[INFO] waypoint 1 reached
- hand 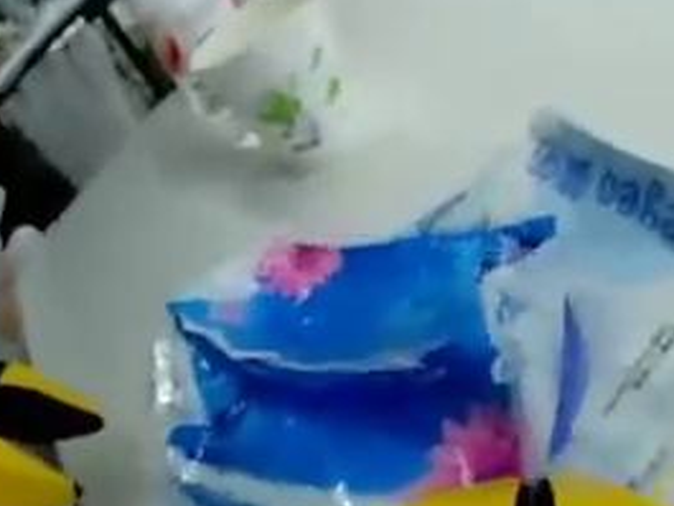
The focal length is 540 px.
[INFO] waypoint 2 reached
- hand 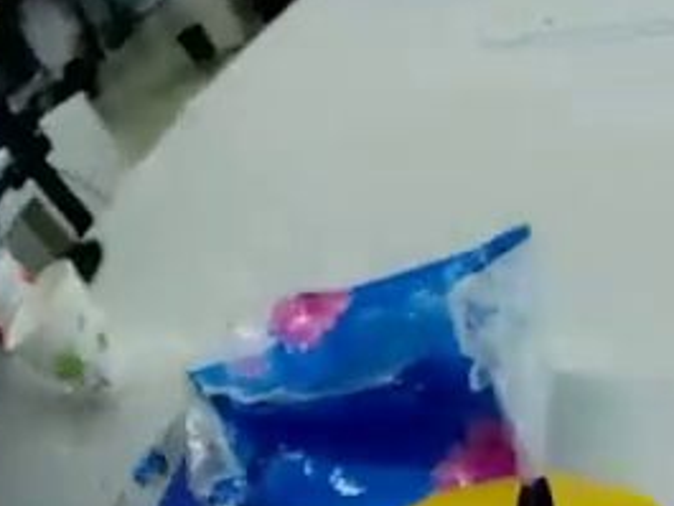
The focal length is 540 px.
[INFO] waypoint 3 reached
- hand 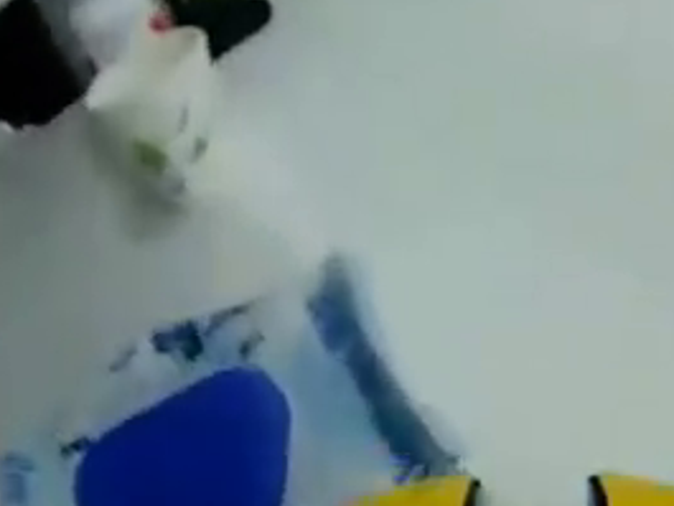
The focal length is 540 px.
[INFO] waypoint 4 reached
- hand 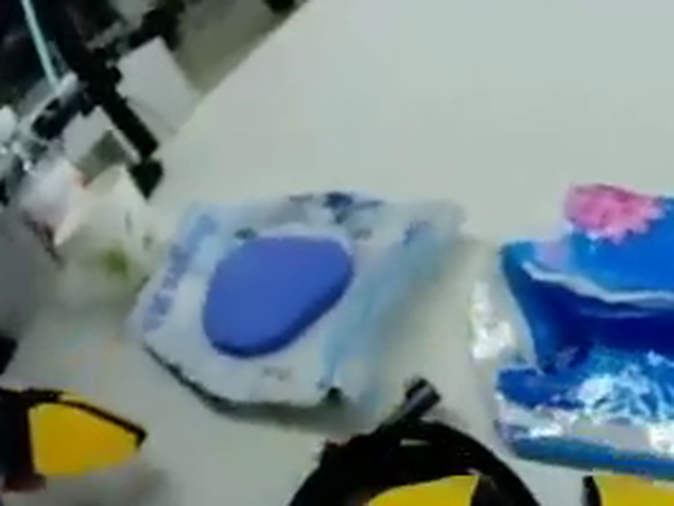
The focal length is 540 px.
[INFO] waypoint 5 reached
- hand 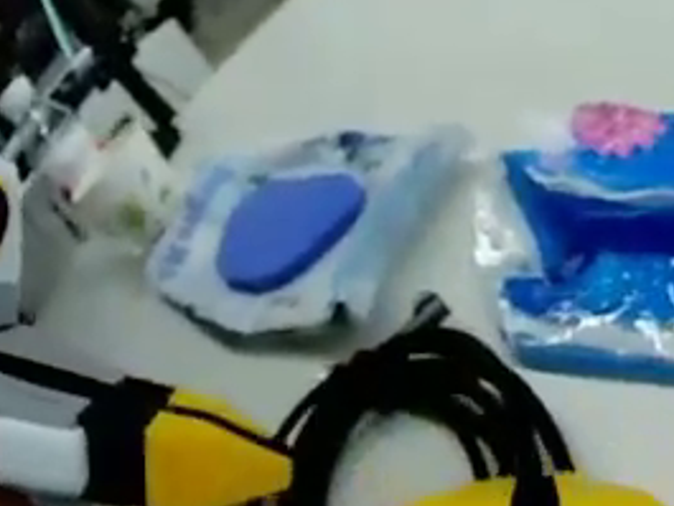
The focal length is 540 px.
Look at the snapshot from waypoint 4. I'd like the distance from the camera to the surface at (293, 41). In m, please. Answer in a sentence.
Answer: The surface at (293, 41) is at a depth of 0.669 m.
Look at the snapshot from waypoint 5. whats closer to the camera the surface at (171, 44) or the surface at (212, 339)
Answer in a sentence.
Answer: Comparing how far the surface at (171, 44) and the surface at (212, 339) are from the camera, the nearer is the surface at (212, 339).
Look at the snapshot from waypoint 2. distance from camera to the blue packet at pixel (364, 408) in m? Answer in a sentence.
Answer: Measured from the camera, the blue packet at pixel (364, 408) is 0.154 m away.
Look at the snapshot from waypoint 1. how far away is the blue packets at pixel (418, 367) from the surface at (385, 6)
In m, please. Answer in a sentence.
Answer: The 3D distance between the surface at (385, 6) and the blue packets at pixel (418, 367) comes to 0.315 m.
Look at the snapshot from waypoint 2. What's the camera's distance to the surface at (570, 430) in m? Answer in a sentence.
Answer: The image puts the surface at (570, 430) at a depth of 0.175 m.
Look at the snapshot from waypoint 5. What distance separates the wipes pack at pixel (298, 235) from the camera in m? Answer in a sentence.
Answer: The distance from the camera to the wipes pack at pixel (298, 235) comes out to 0.267 m.
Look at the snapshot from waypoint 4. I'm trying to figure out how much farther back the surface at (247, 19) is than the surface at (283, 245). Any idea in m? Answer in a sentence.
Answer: The difference in camera distance, the surface at (247, 19) minus the surface at (283, 245), is 4.067 m.
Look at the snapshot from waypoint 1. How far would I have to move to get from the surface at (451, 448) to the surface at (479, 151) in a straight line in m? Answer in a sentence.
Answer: As the crow flies, the surface at (451, 448) to the surface at (479, 151) is 0.137 m.
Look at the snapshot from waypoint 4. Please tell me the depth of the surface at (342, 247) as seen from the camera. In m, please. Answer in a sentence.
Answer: The surface at (342, 247) appears at a camera distance of 0.268 m.
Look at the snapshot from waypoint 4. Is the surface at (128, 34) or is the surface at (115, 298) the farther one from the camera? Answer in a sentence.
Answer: In terms of distance to the camera, between the surface at (128, 34) and the surface at (115, 298) the larger belongs to the surface at (128, 34).
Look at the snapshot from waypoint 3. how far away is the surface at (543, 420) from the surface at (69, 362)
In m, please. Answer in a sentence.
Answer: A string stretched from the surface at (69, 362) to the surface at (543, 420) would measure 0.235 m.
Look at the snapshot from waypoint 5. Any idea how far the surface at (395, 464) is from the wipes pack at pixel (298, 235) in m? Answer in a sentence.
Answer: The Euclidean distance from the surface at (395, 464) to the wipes pack at pixel (298, 235) measures 0.130 m.
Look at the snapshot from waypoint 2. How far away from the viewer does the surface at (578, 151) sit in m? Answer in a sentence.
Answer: The range from the camera to the surface at (578, 151) is 0.271 m.
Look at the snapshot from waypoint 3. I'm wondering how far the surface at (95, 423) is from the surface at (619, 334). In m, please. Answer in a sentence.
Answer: The segment joining the surface at (619, 334) and the surface at (95, 423) has a length of 0.229 m.
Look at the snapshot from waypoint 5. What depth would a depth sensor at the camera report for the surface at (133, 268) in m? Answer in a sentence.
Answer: The camera depth at the surface at (133, 268) is 0.432 m.
